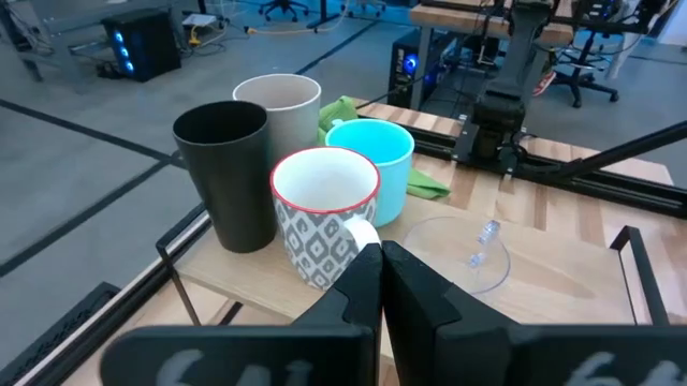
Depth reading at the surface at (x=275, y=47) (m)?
Depth: 3.91 meters.

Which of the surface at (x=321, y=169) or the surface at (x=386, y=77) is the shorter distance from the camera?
The surface at (x=321, y=169) is nearer the lens.

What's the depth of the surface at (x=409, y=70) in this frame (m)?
Somewhere near 2.60 meters.

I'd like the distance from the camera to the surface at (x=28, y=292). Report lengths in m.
It's 1.41 meters away.

